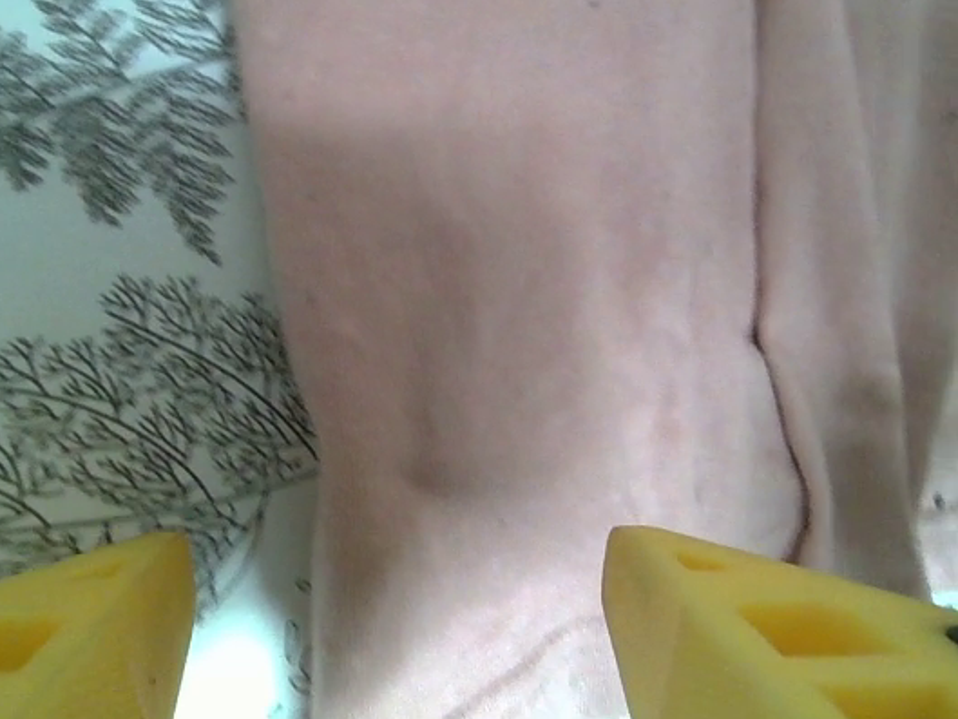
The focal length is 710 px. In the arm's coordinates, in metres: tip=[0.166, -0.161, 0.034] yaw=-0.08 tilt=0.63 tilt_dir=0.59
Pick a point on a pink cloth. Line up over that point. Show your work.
Pink cloth: at (603, 129)
Where the gripper would land: (332, 509)
Error right in the picture ≈ 0.058 m
Error up in the picture ≈ 0.063 m
Picture right, in the arm's axes = (cos(yaw), sin(yaw)) = (cos(-0.08), sin(-0.08)) = (0.997, -0.080)
Picture up, in the arm's axes = (-sin(yaw), cos(yaw)) = (0.080, 0.997)
Move = error right × picture right + error up × picture up = 0.058 × (0.997, -0.080) + 0.063 × (0.080, 0.997) = (0.063, 0.058) m
New position = tip + move = (0.166, -0.161) + (0.063, 0.058) = (0.229, -0.103) m
Length of the move = √(0.063² + 0.058²) = 0.086 m
Already lined up (within 0.02 m)? 0.086 ≥ 0.02, so no
